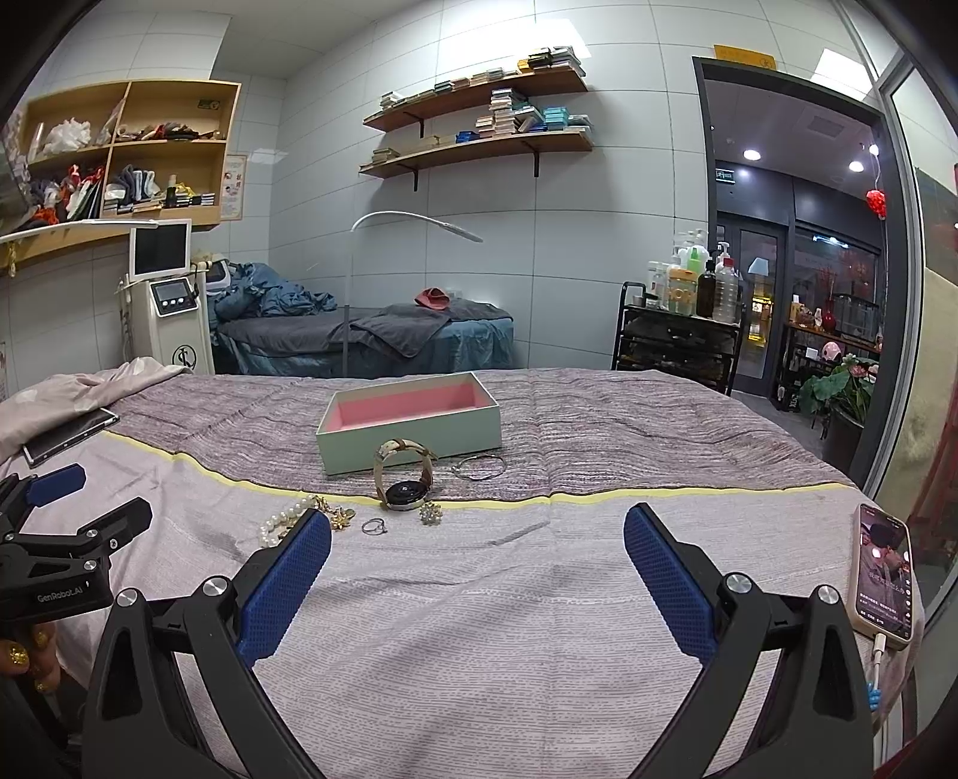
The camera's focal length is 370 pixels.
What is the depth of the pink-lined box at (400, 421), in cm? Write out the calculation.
Physical size ~ 19.4 cm
Edge pixels: (317, 435), (498, 406)
Apparent size = sqrt((498 - 317)**2 + (435 - 406)**2) = 183 px
Depth = focal length * physical size / apparent size = 370 * 19.4 / 183 = 39.2 cm
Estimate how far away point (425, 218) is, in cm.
110.6
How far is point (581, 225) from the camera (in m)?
1.35
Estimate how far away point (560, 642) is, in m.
0.16
